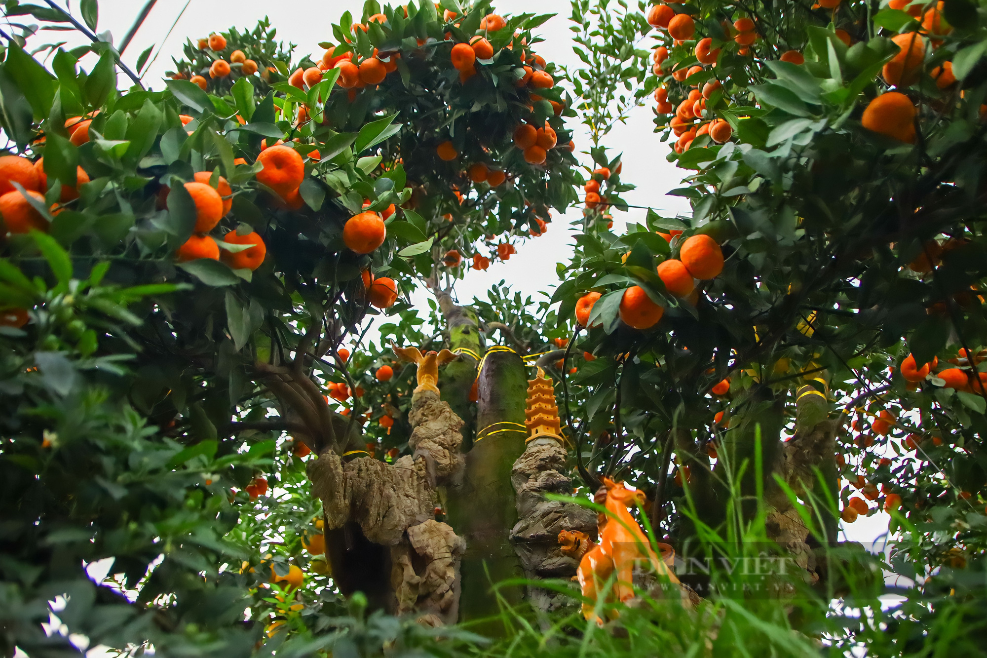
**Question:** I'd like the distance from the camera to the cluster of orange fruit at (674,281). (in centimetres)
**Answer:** 113.1

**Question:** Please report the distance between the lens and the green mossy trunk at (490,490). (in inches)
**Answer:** 67.8

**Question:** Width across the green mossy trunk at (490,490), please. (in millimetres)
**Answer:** 117

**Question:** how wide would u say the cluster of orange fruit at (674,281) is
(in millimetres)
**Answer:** 175

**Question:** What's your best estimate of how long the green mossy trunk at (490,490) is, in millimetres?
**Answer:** 517

